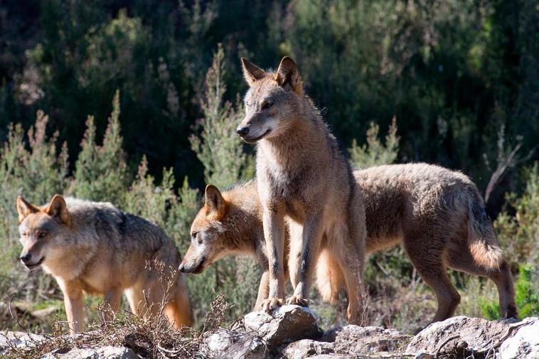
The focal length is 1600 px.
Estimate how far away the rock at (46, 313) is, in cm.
1831.2
